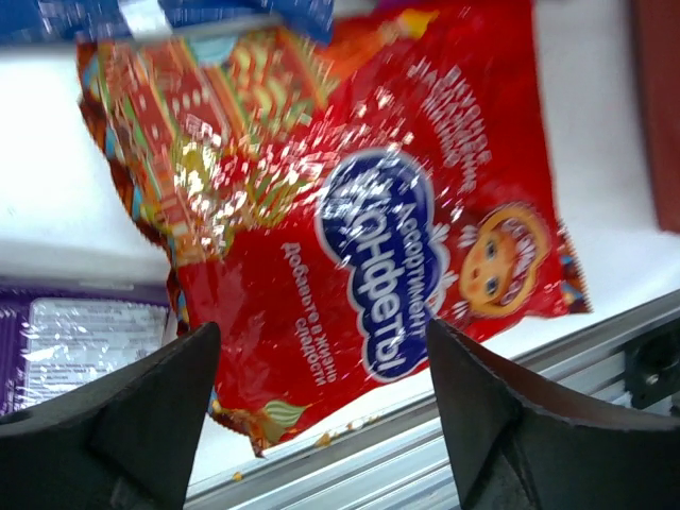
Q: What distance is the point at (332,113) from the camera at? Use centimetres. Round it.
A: About 18 cm
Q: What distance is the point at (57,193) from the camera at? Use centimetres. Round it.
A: About 20 cm
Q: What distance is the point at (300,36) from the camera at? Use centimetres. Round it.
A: About 18 cm
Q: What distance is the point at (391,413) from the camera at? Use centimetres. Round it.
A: About 29 cm
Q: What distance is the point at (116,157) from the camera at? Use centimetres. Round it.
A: About 18 cm
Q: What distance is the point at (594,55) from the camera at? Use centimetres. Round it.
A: About 28 cm
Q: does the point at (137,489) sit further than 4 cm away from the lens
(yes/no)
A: Yes
